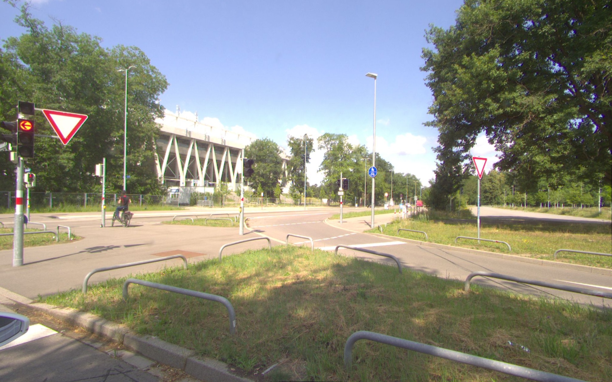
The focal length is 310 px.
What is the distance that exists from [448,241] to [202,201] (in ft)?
186

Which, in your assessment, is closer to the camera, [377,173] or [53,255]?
[53,255]

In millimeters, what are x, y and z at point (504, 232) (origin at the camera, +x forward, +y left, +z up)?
(15996, -10135, -1748)

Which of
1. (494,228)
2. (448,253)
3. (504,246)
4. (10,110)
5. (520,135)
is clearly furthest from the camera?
(10,110)

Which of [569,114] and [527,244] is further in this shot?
[569,114]

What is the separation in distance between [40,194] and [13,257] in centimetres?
3866

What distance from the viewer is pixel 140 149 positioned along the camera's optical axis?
4469cm

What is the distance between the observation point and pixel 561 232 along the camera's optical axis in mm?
15991

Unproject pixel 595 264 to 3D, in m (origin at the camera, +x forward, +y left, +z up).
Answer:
(7.79, -7.21, -1.62)

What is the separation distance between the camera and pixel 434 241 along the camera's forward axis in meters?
11.8

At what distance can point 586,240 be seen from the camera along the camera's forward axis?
40.1 feet

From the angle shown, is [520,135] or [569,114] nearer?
[569,114]

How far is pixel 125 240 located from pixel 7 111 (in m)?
37.0

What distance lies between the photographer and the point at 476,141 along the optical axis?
17.7 m

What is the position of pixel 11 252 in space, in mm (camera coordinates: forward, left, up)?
(8243, 7760, -1409)

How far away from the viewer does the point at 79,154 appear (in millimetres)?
40817

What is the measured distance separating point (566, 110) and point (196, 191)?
2310 inches

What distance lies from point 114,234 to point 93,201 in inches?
1353

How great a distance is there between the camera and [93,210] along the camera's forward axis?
119 feet

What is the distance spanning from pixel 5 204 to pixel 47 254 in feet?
116

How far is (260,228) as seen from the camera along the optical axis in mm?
17069

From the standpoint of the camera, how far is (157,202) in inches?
1893

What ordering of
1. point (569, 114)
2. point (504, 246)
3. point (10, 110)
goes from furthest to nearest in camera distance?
1. point (10, 110)
2. point (569, 114)
3. point (504, 246)
